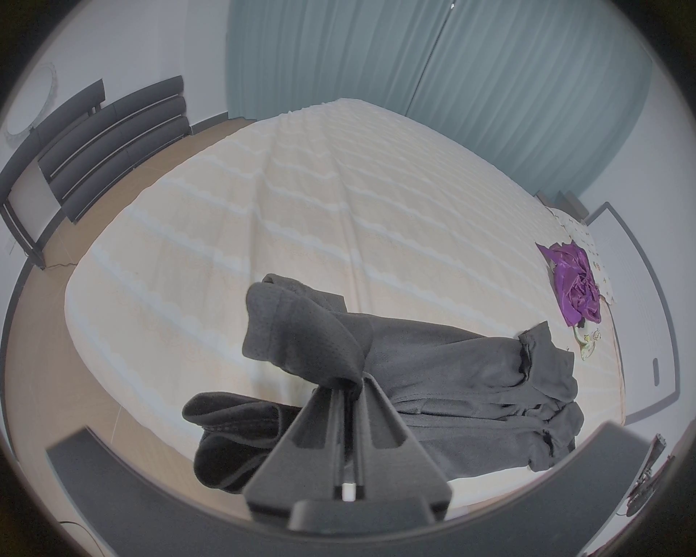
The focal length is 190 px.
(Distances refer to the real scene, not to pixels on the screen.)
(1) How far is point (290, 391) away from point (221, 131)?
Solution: 1.957m
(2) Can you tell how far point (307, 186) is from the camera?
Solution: 0.271m
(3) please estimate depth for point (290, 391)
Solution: 0.136m
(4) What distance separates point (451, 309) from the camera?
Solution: 0.221m
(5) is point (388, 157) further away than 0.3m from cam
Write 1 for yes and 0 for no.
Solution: 1
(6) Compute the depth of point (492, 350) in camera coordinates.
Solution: 0.188m
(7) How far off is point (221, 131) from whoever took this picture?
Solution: 1.147m
